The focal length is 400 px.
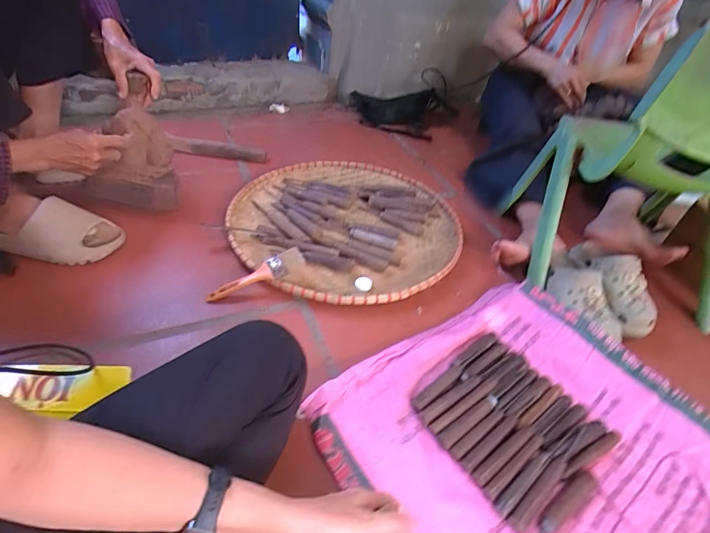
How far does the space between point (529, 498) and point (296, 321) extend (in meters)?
0.418

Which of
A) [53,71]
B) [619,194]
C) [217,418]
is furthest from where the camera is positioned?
[619,194]

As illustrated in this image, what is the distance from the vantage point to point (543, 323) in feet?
2.335

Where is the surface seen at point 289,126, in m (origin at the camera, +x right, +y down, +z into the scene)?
(-0.218, -0.464, 1.328)

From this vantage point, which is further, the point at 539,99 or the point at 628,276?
the point at 539,99

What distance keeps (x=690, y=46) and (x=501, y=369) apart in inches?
20.16

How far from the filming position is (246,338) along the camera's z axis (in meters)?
0.484

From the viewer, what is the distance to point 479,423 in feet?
1.874

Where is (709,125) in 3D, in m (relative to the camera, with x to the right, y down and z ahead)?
(0.536, -0.213, 0.606)

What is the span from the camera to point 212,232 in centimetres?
83.1

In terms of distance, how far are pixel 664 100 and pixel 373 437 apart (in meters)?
0.642

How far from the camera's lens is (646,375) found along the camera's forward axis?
63.6 centimetres

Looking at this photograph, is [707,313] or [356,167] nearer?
[707,313]

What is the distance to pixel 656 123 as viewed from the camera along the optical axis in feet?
1.994

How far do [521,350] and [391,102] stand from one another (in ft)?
3.379

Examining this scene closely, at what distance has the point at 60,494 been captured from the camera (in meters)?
0.318

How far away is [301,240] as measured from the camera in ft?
2.687

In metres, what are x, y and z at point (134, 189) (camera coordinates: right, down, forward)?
(-0.448, -0.156, 0.814)

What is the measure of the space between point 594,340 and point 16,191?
1043mm

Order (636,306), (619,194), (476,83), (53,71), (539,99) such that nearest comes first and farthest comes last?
(636,306) < (53,71) < (619,194) < (539,99) < (476,83)

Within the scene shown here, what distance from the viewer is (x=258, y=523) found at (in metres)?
0.351

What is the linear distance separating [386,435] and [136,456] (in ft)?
1.060
